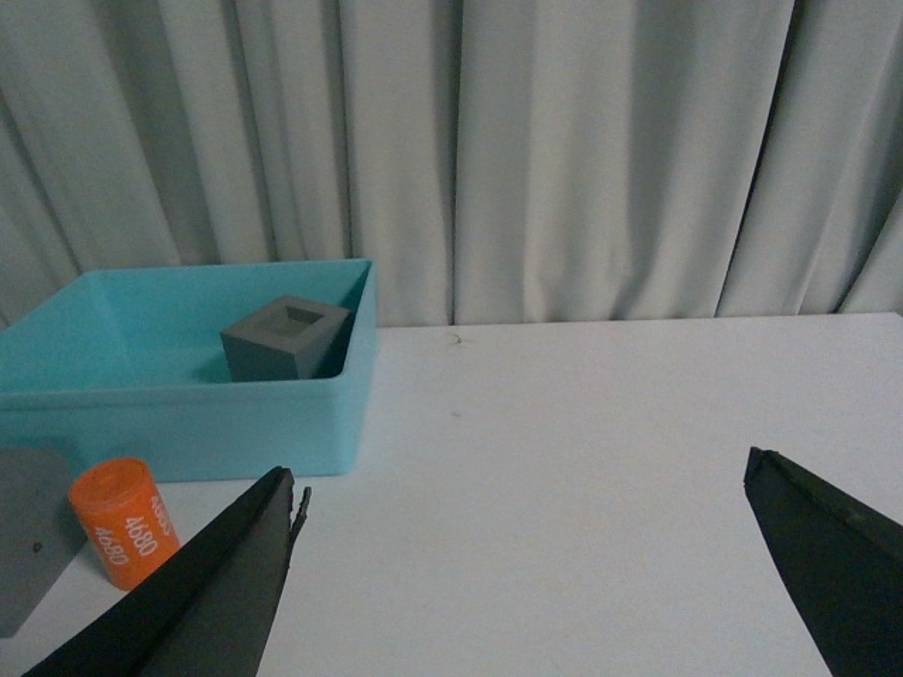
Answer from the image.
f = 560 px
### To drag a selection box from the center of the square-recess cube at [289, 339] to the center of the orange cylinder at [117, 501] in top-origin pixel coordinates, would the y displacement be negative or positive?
positive

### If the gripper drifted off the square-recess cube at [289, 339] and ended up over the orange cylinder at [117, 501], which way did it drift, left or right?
left

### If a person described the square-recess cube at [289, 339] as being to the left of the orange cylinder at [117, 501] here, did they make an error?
yes

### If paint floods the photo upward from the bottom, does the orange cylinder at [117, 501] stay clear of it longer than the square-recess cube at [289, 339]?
no

